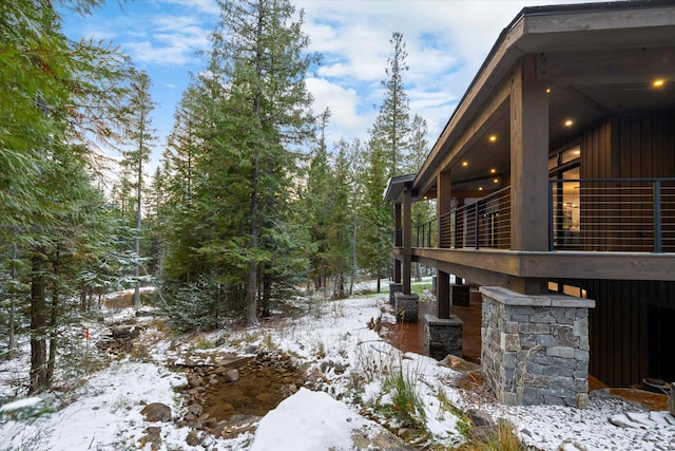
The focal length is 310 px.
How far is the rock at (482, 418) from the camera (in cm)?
364.3
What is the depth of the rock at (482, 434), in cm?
338.1
